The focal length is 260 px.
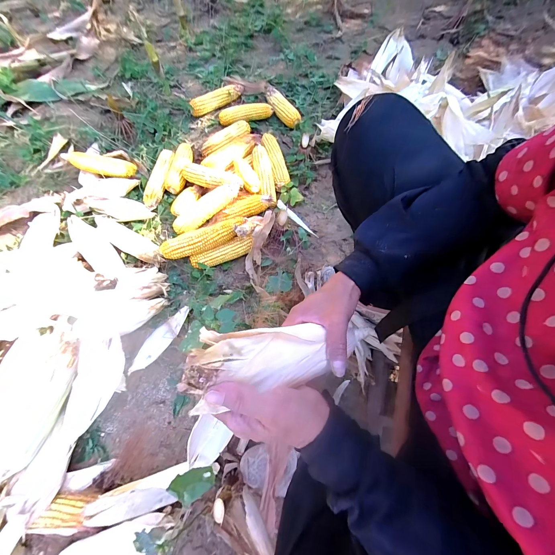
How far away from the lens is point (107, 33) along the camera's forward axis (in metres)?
1.069

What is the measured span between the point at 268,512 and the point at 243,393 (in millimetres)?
358

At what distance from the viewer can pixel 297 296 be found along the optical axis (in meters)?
0.654

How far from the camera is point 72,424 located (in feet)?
1.719

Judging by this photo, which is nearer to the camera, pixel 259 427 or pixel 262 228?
pixel 259 427

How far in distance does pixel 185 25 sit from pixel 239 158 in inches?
30.67

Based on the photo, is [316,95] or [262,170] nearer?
[262,170]

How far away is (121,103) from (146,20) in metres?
0.618

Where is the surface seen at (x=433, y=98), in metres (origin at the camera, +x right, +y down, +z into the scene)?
(0.400, -0.460, 0.674)

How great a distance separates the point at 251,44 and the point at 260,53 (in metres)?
0.061

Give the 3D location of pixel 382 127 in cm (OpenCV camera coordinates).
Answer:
(14.8, -21.1, 37.0)

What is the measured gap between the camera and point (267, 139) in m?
0.798

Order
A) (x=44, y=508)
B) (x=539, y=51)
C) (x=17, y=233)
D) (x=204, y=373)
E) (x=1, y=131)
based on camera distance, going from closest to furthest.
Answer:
(x=204, y=373) < (x=44, y=508) < (x=17, y=233) < (x=1, y=131) < (x=539, y=51)

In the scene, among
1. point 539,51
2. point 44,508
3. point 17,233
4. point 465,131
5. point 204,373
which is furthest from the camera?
point 539,51

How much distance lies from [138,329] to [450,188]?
0.671 metres

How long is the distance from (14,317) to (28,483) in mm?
347

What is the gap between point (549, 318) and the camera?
0.595 feet

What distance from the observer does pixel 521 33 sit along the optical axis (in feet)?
3.507

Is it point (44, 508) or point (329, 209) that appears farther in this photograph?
point (329, 209)

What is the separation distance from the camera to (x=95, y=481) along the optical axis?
20.13 inches

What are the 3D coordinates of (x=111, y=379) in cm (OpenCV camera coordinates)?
(-35.3, 21.8, 55.9)

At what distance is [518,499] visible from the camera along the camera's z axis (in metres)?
0.162

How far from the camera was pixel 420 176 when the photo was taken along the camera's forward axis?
364mm
